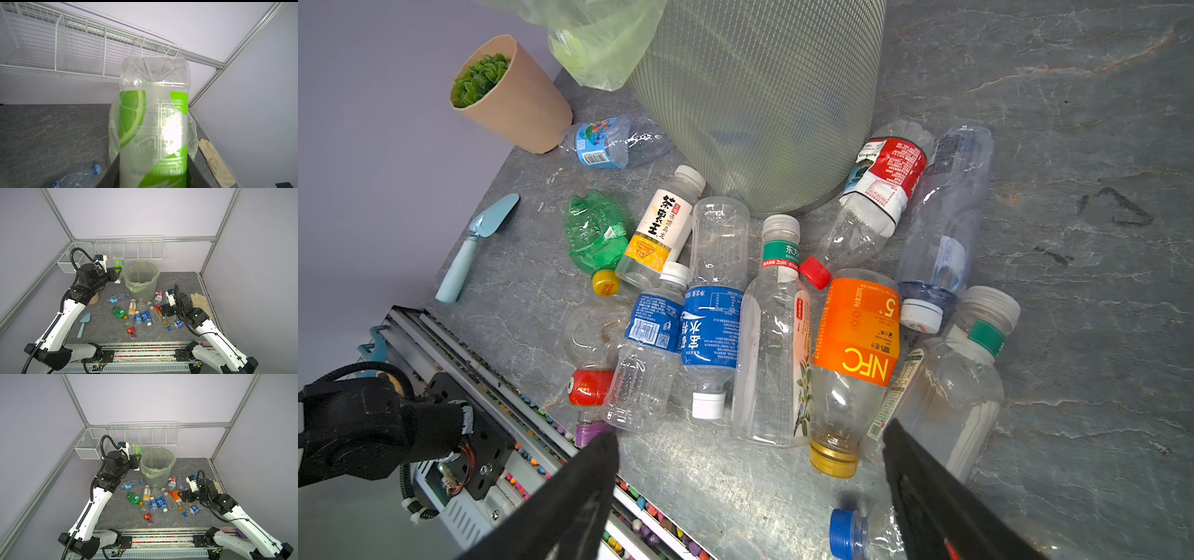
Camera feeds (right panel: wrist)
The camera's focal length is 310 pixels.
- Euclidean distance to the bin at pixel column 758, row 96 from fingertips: 20 centimeters.
